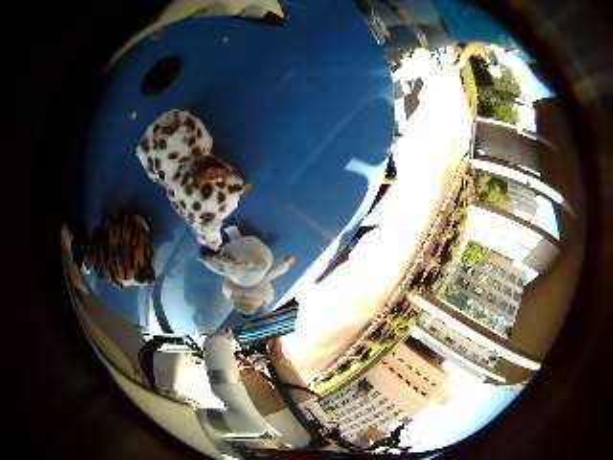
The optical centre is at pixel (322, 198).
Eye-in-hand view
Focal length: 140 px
am i right that the surface at (288, 104) is further from camera than the surface at (441, 146)
Write 1 for yes and 0 for no. 0
So is the surface at (351, 330) further from the camera than 2 m, would you say? Write 1 for yes and 0 for no. 1
what is distance between the surface at (351, 330) and the surface at (395, 215)
Give it in metres. Reply in plain English. Estimated: 2.90 m.
If I'm looking through this camera, how far away is the surface at (246, 186)? Give it in metres. Reply in plain English. Somewhere near 0.20 m.
Tell me the distance from the viewpoint to the surface at (443, 275). Give it in metres. Reply in plain English. The surface at (443, 275) sits about 4.20 m away.
